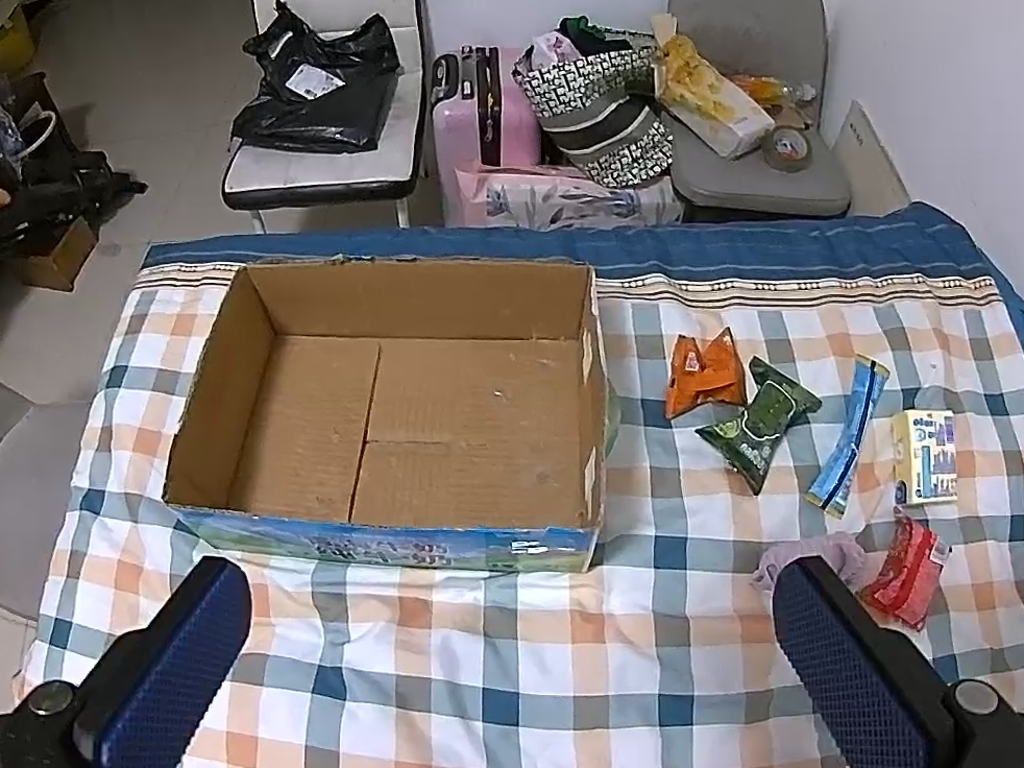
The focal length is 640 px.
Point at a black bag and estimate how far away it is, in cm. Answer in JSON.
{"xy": [326, 95], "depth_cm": 129.2}
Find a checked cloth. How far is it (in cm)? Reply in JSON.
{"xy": [408, 744], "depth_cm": 43.7}
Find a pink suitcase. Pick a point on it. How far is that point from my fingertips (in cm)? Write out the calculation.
Where the fingertips would meet: pixel (507, 539), depth ~ 13.1 cm
Pink suitcase: pixel (483, 118), depth ~ 128.3 cm
Forward = object depth - fingertip depth = 128.3 - 13.1 = 115.2 cm
Right of the fingertips ~ -5.4 cm
Down from the fingertips ~ -57.3 cm
Straight-line distance = sqrt(forward**2 + right**2 + down**2) = sqrt(115.2**2 + (-5.4)**2 + (-57.3)**2) = 128.8 cm
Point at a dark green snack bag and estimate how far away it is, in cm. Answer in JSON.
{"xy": [750, 438], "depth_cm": 55.6}
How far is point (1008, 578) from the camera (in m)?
0.502
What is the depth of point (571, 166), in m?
1.361
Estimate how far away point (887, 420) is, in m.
0.579
